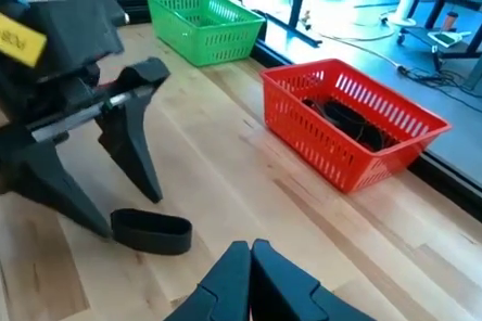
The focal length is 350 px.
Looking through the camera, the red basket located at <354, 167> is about 29.0 centimeters away.
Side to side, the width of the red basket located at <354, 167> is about 15.8 centimeters.
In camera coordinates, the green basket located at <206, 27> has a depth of 43.0 centimeters.
